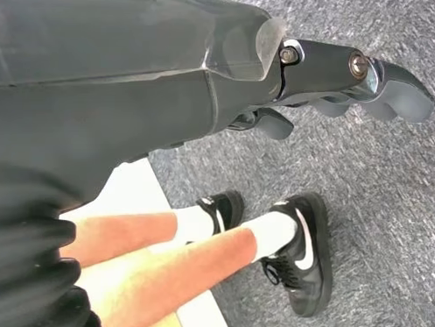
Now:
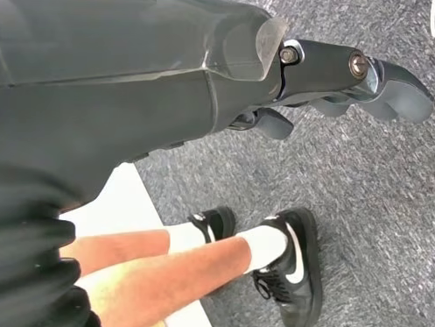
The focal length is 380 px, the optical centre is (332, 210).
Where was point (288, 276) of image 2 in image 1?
[297, 262]
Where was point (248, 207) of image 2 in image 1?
[257, 191]
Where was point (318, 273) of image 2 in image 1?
[328, 259]
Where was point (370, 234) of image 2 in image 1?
[383, 220]
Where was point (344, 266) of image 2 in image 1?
[355, 253]
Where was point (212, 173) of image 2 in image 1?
[220, 156]
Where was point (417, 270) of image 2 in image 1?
[431, 258]
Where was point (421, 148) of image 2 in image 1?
out of view
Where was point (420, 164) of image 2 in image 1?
out of view
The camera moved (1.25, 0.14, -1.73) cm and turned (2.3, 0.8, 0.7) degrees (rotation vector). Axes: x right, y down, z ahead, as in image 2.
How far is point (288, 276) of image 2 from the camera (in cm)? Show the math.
Same point in image 1: (297, 262)
Lens distortion: small
Corrected for the turn = (297, 262) rotated by (-2.3, -0.8, -0.7) degrees = (292, 278)
Disparity in x = 292 − 288 = 4 px, too small to triangulate
Estimated depth ≈ 83.8 cm
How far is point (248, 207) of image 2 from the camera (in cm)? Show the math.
Same point in image 1: (257, 191)
Lens distortion: small
Corrected for the turn = (257, 191) rotated by (-2.3, -0.8, -0.7) degrees = (251, 207)
Disparity in x = 251 − 248 = 3 px, too small to triangulate
Estimated depth ≈ 97.5 cm
